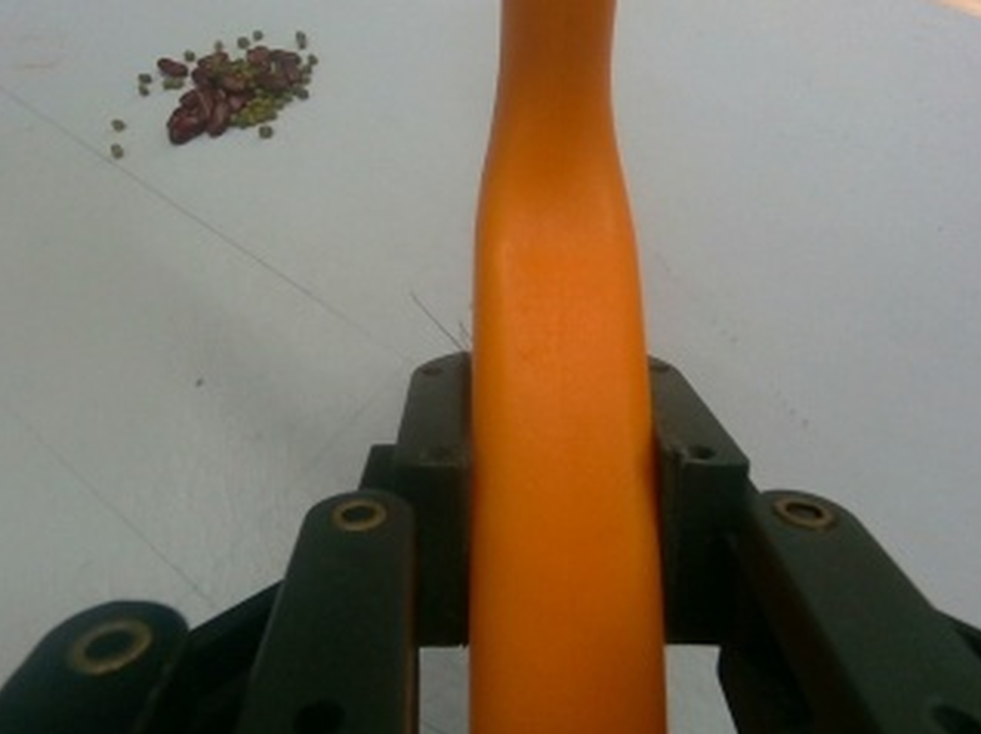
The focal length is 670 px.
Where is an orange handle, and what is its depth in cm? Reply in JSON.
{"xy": [566, 627], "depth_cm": 7.3}
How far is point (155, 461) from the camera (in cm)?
20.7
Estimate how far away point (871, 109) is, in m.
0.280
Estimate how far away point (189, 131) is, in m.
0.279
